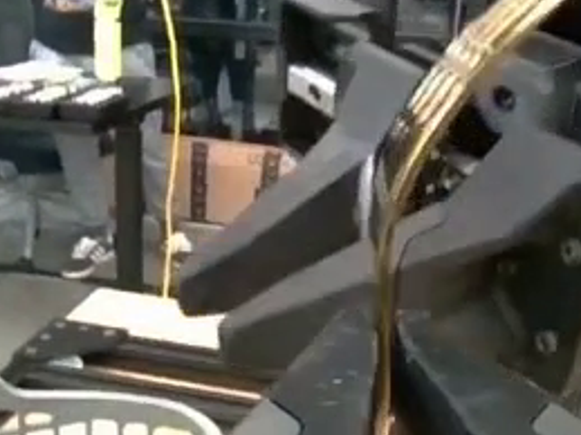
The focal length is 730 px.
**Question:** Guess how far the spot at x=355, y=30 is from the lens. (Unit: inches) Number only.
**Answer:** 8.5

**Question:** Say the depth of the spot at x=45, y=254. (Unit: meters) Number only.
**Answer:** 2.874

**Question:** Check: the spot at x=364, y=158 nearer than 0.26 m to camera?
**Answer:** Yes.

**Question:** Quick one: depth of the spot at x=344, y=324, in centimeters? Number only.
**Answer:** 9.8

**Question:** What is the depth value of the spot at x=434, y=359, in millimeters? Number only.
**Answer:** 85

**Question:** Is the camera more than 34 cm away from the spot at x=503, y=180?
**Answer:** No.

